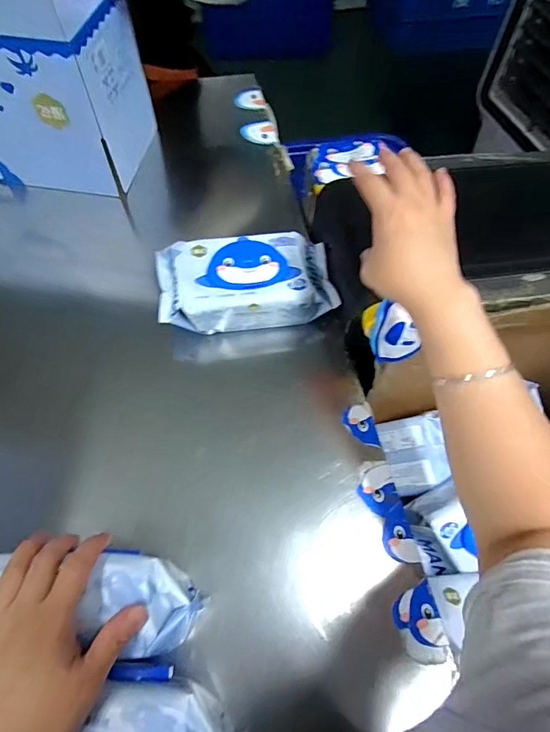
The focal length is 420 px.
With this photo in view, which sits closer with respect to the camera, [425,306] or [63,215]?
[425,306]

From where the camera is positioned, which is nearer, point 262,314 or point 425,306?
point 425,306

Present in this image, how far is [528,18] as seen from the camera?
45.39 inches

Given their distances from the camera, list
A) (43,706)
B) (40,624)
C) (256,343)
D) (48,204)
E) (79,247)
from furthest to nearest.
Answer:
(79,247)
(48,204)
(256,343)
(40,624)
(43,706)

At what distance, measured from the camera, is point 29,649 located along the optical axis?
0.277 meters

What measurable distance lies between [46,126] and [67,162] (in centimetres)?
5.6

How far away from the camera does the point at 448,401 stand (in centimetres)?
33.4

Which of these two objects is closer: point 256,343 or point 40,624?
point 40,624

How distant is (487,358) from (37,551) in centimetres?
37.6

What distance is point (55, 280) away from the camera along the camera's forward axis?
87.5 cm

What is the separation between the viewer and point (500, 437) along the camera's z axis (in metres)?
0.309

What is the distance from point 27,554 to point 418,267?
14.73 inches

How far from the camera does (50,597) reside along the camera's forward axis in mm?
297

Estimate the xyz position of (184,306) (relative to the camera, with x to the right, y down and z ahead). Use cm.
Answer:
(-10.5, -6.9, 48.9)

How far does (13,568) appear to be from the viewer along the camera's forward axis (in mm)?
314

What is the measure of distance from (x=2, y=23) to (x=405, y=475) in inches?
28.59

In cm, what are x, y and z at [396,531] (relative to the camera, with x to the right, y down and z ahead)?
(12.6, 17.3, 43.9)

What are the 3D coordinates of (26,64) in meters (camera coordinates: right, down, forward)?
(-0.298, -0.363, 0.505)

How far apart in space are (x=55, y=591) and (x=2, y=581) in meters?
0.045

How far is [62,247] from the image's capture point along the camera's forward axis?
2.613 ft

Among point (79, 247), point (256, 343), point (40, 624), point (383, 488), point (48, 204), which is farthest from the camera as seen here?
point (79, 247)

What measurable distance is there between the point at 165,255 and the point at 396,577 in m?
0.455

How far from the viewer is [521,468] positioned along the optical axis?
0.977ft
